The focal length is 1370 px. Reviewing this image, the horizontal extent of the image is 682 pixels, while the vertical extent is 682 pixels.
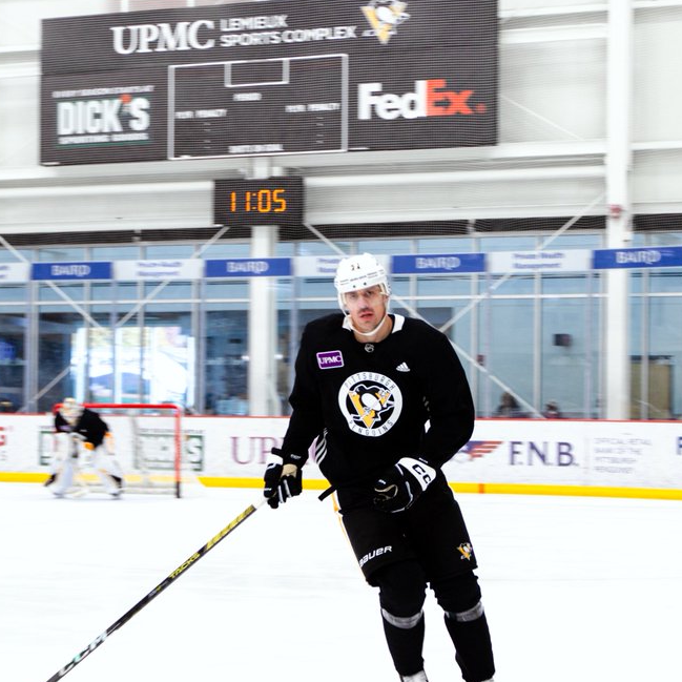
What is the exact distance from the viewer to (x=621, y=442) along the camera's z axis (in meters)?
15.0

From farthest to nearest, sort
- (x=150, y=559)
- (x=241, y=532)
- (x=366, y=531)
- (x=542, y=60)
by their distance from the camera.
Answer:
(x=542, y=60) > (x=241, y=532) > (x=150, y=559) > (x=366, y=531)

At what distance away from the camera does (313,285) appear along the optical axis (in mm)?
19752

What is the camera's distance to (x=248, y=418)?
16426mm

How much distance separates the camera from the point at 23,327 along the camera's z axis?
68.0 feet

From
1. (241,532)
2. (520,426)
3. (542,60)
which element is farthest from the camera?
(542,60)

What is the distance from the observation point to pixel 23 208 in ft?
70.0

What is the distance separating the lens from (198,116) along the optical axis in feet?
65.3

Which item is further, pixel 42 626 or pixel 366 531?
pixel 42 626

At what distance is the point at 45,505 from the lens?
1358 centimetres

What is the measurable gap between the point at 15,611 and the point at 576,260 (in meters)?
11.4

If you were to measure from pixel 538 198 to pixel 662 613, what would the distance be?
512 inches

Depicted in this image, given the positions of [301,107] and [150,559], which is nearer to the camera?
[150,559]

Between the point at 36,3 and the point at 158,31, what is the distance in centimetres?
246

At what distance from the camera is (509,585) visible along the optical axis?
25.5 ft

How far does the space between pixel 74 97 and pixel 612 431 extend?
9.89 meters

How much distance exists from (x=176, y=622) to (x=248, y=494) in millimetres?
9097

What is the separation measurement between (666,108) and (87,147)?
328 inches

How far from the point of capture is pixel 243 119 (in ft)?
64.6

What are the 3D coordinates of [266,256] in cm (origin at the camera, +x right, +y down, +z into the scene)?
(-108, -121, 1986)

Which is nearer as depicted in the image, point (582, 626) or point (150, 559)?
point (582, 626)

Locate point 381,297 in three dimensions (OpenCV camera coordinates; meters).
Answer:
(0.13, -0.14, 4.39)

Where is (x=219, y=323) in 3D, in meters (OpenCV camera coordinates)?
(-1.78, -0.26, 20.06)
